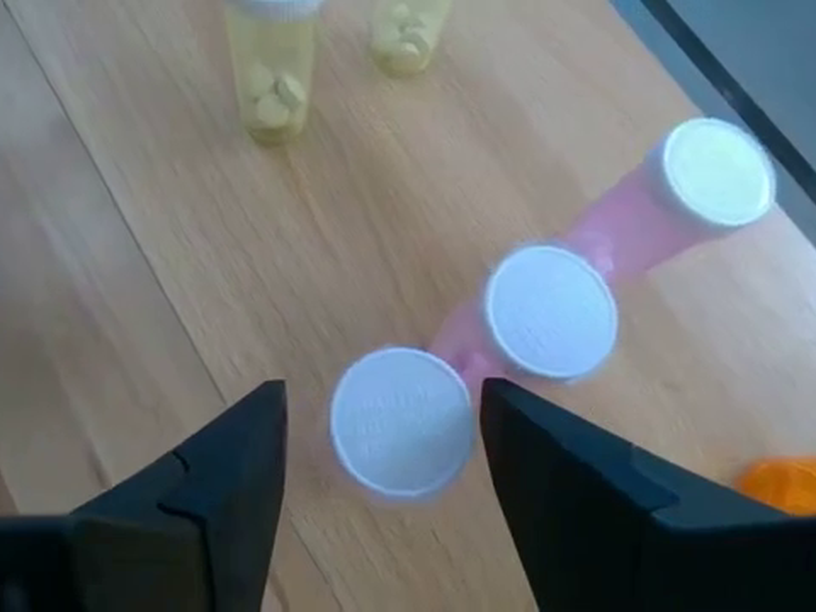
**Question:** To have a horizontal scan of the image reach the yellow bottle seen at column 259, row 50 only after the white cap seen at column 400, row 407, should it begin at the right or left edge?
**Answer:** right

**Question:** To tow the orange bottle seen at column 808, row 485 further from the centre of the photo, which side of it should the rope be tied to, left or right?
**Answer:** right

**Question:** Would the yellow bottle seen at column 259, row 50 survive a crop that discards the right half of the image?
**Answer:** yes

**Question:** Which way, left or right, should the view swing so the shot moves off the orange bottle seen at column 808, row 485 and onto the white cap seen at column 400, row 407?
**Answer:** left

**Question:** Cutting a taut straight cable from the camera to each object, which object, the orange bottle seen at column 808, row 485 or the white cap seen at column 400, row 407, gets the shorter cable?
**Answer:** the white cap

